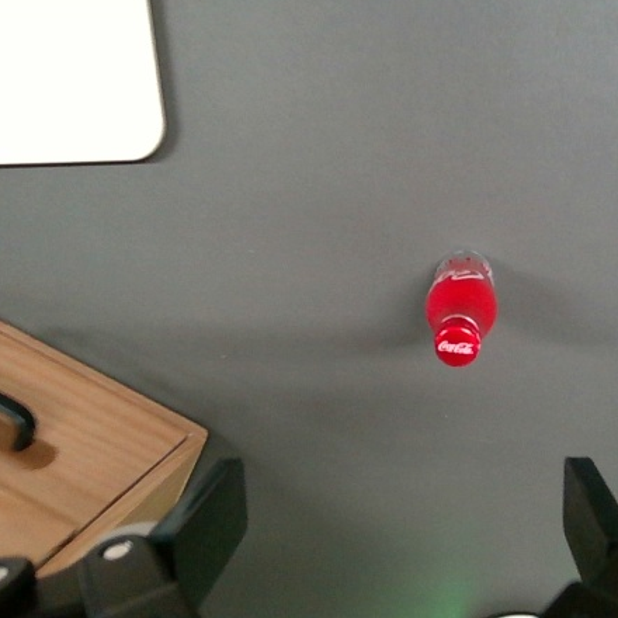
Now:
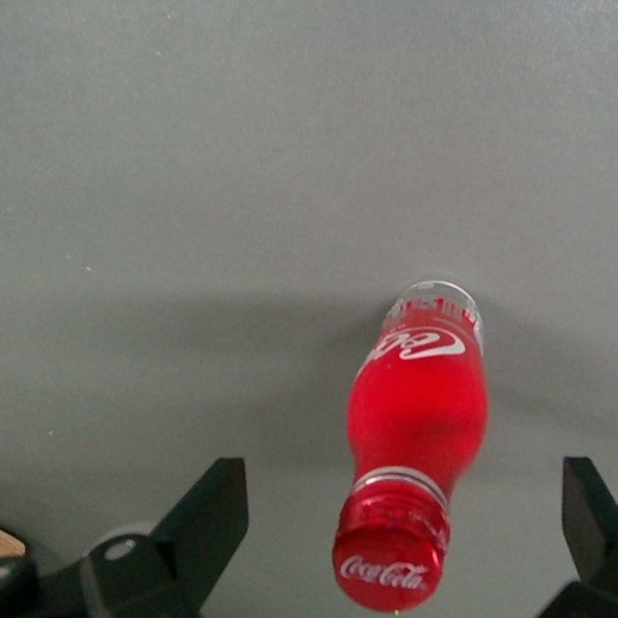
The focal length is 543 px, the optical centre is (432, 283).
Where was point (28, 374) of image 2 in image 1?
[212, 319]
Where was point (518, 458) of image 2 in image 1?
[518, 362]
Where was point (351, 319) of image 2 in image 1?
[412, 277]
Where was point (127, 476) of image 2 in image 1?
[271, 384]
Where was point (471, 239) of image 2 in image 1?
[483, 226]
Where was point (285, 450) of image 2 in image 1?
[371, 362]
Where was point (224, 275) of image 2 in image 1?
[333, 253]
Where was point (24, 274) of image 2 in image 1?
[212, 257]
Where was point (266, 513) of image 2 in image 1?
[359, 405]
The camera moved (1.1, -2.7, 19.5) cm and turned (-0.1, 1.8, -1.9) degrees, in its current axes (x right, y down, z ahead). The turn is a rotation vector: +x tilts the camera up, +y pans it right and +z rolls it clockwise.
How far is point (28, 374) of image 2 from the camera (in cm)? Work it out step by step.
In image 1: (212, 319)
Lens distortion: small
Without the rotation = (212, 319) rotated by (0.1, -1.8, 1.9) degrees = (191, 311)
Parallax in x = 191 − 28 = 163 px
Pixels from centre = 191 − 432 = -241 px
Depth = (focal length × move right − pixels from centre × move ahead) ÷ parallax = (543 × 1.1 − (-241) × 19.5) ÷ 163 = (597.3 − (-4699.5)) ÷ 163 = 5296.8 ÷ 163 = 32.5 cm
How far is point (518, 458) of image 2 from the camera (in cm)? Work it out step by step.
In image 1: (518, 362)
Lens distortion: small
Without the rotation = (518, 362) rotated by (0.1, -1.8, 1.9) degrees = (498, 363)
Parallax in y = 363 − 458 = -95 px
Pixels from centre = 363 − 283 = 80 px
Depth = (focal length × move down − pixels from centre × move ahead) ÷ parallax = (543 × (-2.7) − 80 × 19.5) ÷ (-95) = (-1466.1 − 1560) ÷ (-95) = -3026.1 ÷ (-95) = 31.9 cm
